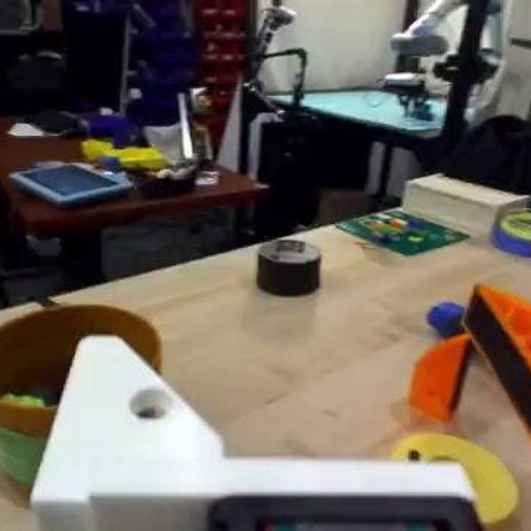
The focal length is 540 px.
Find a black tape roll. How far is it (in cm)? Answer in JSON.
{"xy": [289, 258], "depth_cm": 70.7}
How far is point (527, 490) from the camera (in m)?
0.41
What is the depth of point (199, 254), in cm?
318.9
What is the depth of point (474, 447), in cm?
43.0
